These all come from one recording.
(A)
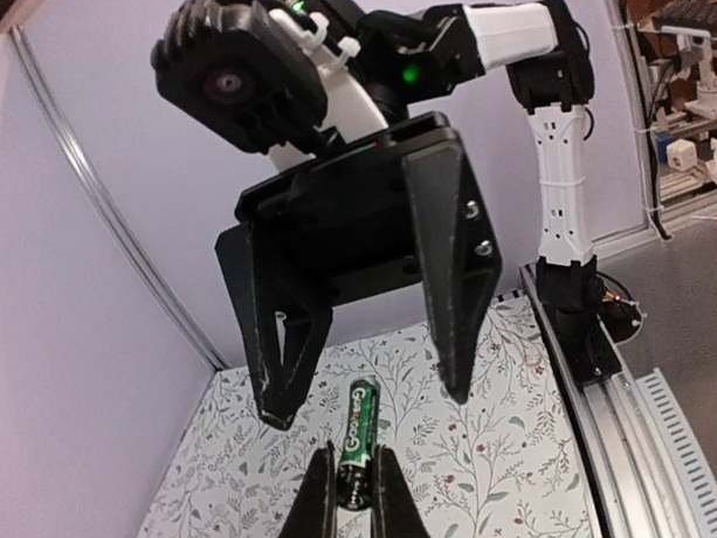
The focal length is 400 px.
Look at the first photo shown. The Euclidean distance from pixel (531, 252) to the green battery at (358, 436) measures 70.7cm.
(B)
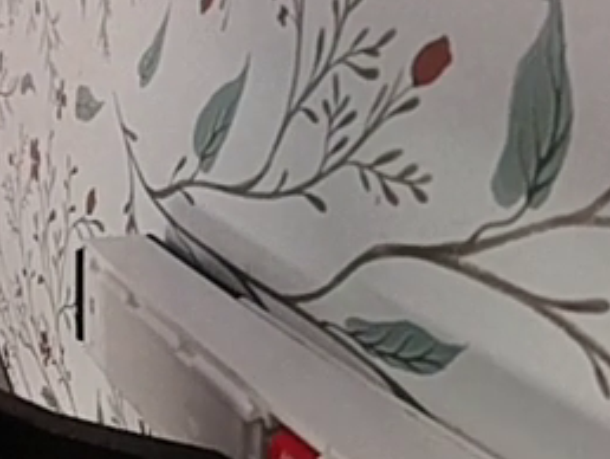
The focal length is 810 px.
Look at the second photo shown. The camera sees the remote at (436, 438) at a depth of 11.3cm.
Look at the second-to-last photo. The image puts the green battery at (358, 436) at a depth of 9.7cm.
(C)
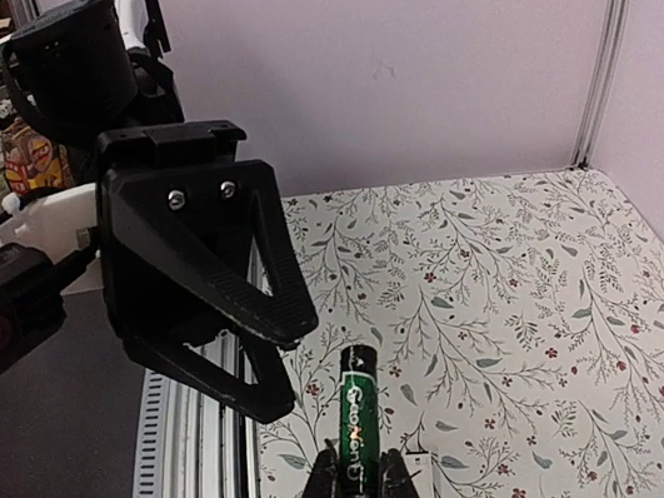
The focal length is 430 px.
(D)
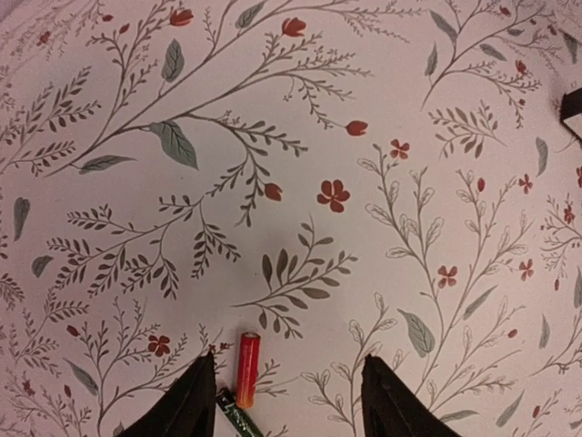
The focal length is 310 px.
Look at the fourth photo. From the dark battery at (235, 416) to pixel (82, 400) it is 11.2cm.
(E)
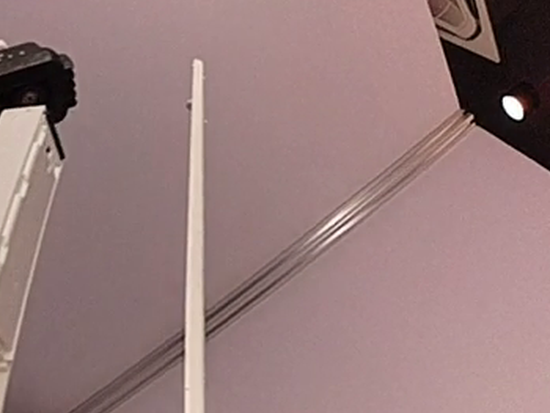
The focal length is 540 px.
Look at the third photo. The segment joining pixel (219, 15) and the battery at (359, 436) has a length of 66.1cm.
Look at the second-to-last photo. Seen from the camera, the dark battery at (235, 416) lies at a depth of 14.4cm.
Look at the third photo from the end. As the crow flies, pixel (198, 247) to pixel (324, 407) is 39.7cm.
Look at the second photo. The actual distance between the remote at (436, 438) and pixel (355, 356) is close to 2.9cm.
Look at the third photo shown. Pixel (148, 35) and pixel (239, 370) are 42.4cm apart.
